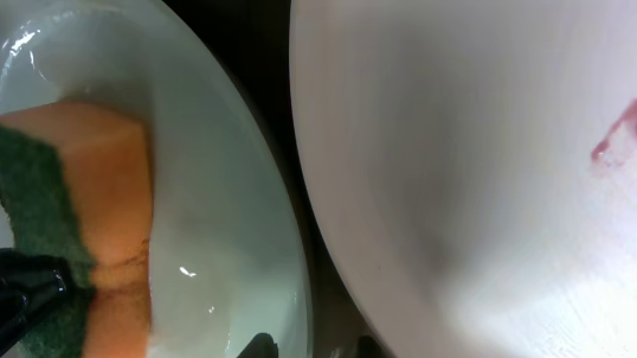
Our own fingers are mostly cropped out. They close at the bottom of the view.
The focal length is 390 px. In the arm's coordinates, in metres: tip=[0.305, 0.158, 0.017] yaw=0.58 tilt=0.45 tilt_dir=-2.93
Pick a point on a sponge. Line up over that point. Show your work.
Sponge: at (58, 154)
Going straight down, the gripper lands at: (339, 314)
Gap right in the image ≈ -0.077 m
Gap up in the image ≈ 0.045 m
Image right, in the arm's axes = (cos(yaw), sin(yaw)) = (cos(0.58), sin(0.58)) = (0.836, 0.548)
Image up, in the arm's axes = (-sin(yaw), cos(yaw)) = (-0.548, 0.836)
Move = gap right × image right + gap up × image up = -0.077 × (0.836, 0.548) + 0.045 × (-0.548, 0.836) = (-0.089, -0.005) m
Goal = tip + move = (0.305, 0.158) + (-0.089, -0.005) = (0.216, 0.153) m
Length of the move = √((-0.089)² + (-0.005)²) = 0.089 m
Lined up to begin with (within 0.02 m)? 0.089 ≥ 0.02, so no
